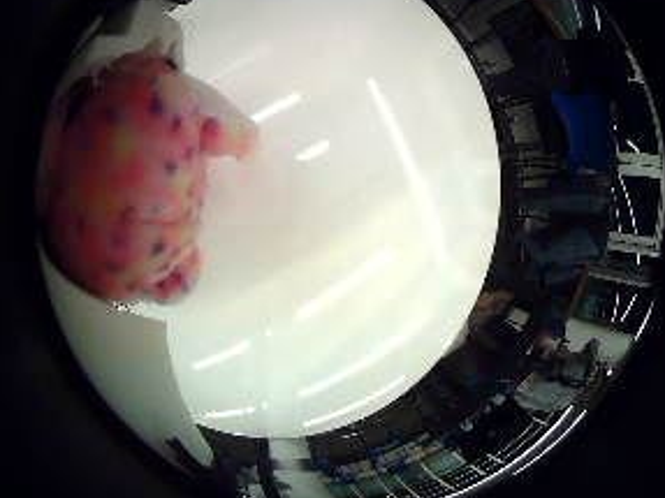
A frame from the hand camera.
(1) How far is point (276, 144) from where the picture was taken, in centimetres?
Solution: 12.1
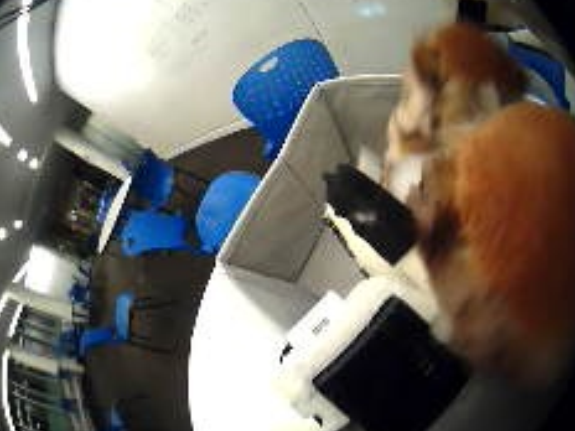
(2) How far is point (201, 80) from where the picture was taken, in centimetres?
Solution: 155.2
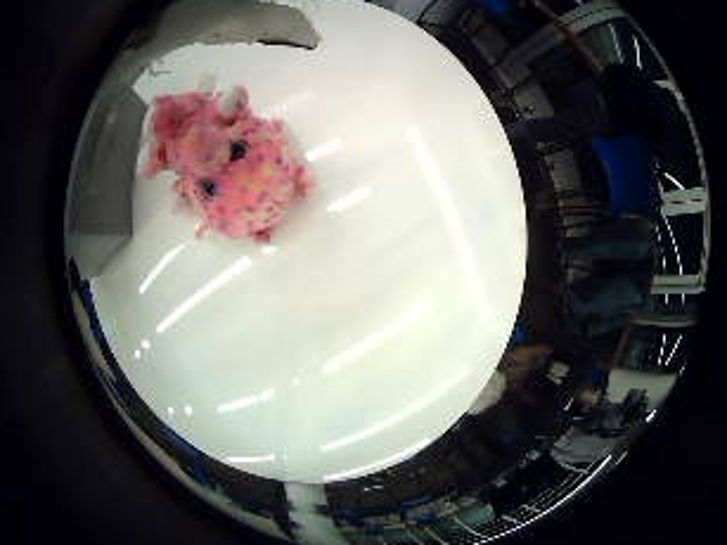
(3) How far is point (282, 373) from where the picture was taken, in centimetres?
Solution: 18.1
